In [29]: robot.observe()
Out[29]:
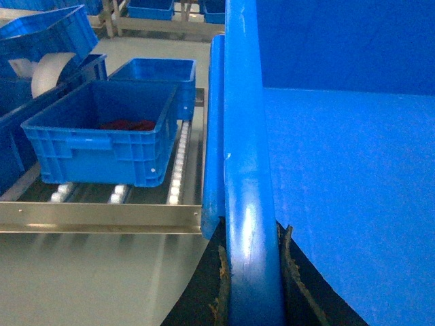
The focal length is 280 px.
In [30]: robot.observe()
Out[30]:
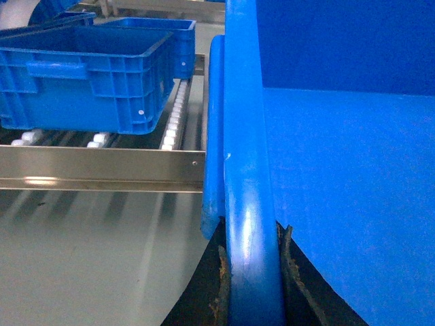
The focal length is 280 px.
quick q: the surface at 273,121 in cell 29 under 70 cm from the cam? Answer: Yes
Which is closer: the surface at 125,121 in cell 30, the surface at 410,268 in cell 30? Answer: The surface at 410,268 in cell 30
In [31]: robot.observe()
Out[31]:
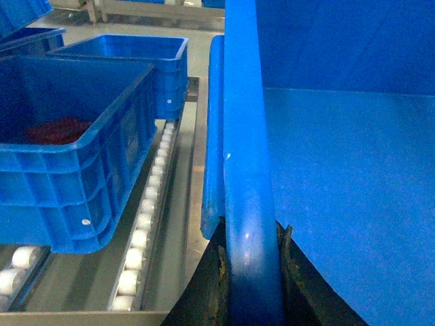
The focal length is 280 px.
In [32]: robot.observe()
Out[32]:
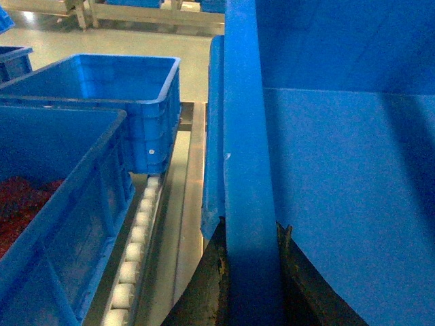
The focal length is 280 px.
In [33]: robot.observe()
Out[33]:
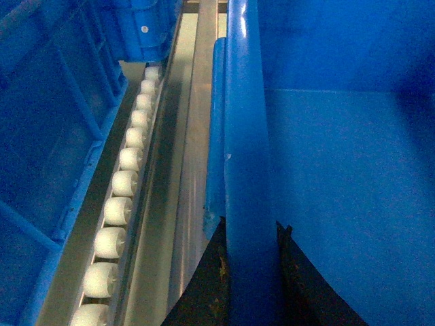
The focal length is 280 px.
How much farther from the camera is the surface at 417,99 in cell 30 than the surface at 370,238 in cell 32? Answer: 7.7 cm
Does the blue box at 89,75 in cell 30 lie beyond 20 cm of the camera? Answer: Yes
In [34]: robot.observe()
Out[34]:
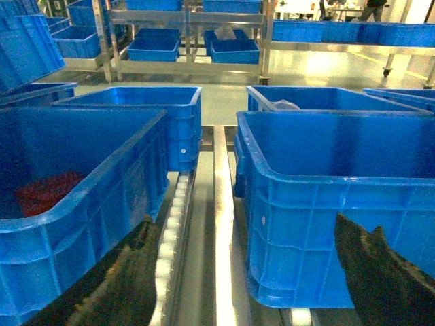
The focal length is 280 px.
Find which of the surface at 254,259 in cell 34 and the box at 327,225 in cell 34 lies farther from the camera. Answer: The surface at 254,259 in cell 34
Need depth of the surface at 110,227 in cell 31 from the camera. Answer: 39.2 cm
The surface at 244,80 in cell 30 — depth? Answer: 10.9 cm
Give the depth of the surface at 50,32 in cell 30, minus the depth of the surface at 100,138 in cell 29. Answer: 12.0 cm
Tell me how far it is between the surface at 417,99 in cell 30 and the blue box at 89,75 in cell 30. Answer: 52.3 cm
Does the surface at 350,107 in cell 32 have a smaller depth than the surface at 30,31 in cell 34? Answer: Yes
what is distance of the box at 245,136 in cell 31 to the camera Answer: 9.7 cm
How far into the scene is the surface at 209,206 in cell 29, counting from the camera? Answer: 9.6 cm
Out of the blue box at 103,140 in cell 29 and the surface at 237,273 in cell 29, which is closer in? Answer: The surface at 237,273 in cell 29
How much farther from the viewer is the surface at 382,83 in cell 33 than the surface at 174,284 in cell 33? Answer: 8.9 cm
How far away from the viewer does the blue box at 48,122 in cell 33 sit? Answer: 24.0 cm
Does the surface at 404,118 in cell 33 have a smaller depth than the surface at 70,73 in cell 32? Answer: Yes
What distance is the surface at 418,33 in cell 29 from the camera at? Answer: 26.1 cm
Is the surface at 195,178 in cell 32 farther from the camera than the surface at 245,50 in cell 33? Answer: Yes
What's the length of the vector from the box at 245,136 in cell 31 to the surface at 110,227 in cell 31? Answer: 35.4 cm
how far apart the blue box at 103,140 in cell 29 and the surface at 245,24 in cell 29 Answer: 57.6 cm
